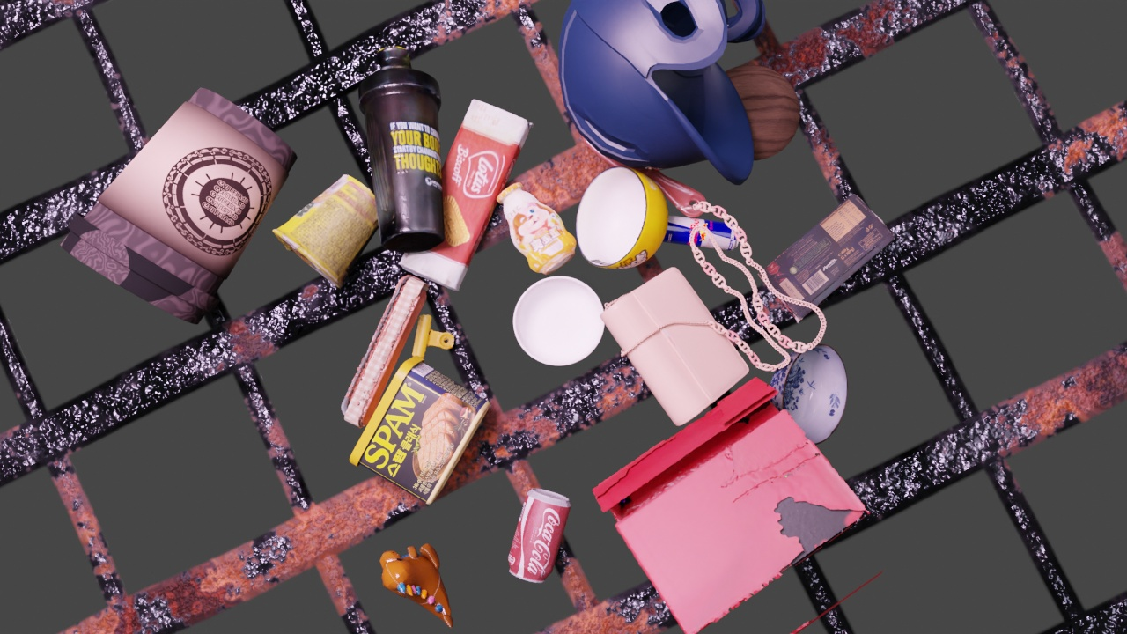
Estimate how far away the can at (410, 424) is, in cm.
92.5
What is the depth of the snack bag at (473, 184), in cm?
96.9
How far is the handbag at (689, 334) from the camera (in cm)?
87.3
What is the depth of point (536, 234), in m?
0.92
